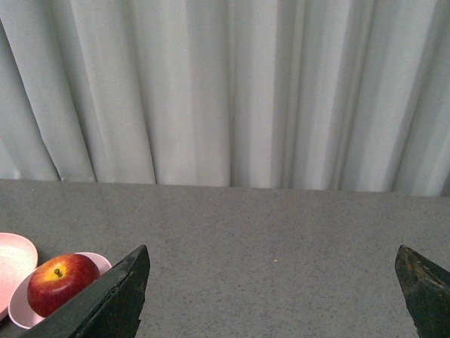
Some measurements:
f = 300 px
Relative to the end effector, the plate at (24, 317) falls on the left.
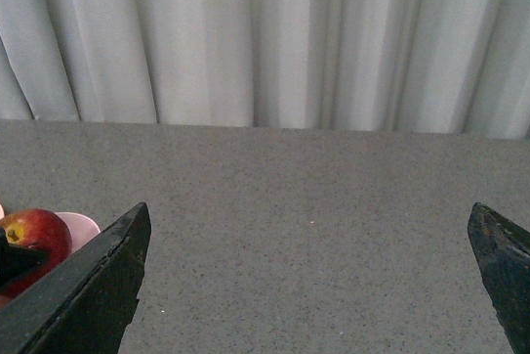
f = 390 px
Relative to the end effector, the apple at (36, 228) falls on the left.
